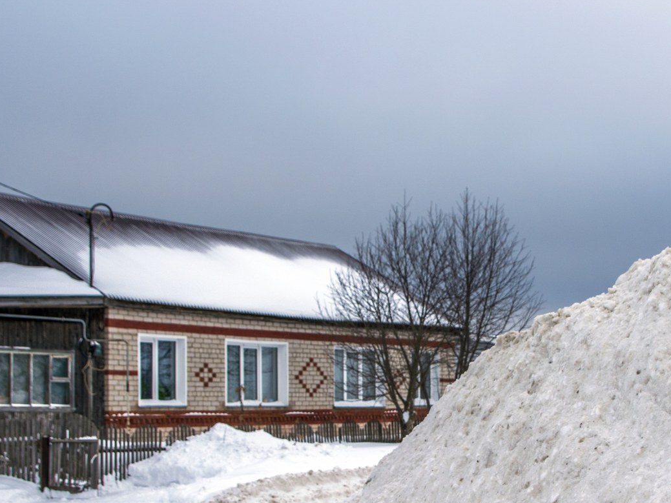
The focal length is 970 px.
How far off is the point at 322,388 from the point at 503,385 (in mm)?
21486

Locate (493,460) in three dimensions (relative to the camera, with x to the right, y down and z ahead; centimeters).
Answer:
(101, 133, 616)

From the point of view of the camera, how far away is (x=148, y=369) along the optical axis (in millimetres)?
23748

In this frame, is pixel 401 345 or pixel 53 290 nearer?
pixel 53 290

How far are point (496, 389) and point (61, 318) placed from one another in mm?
17072

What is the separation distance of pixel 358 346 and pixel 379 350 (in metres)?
1.26

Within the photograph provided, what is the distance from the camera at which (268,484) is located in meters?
15.5

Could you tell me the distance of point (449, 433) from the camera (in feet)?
23.1

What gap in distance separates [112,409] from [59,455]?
6.22m

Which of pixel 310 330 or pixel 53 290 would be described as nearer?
pixel 53 290

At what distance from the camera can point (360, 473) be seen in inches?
682

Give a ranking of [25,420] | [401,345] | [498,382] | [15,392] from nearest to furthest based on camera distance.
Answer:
[498,382] → [25,420] → [15,392] → [401,345]

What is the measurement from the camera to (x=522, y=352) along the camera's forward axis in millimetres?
7064

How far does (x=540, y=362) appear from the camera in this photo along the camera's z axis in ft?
22.1

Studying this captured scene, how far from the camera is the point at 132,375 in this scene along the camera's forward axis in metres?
23.0

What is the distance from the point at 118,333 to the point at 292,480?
8311 millimetres

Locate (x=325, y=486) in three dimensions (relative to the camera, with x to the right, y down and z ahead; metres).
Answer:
(-0.17, 3.82, 15.73)

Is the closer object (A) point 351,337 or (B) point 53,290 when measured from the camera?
(B) point 53,290

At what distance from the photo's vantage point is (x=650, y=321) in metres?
6.25

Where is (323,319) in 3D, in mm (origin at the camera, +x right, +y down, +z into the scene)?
(-351, 1952, 27864)

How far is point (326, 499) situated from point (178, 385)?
10621 mm

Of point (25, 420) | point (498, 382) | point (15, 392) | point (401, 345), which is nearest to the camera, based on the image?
point (498, 382)

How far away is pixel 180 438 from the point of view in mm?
19769
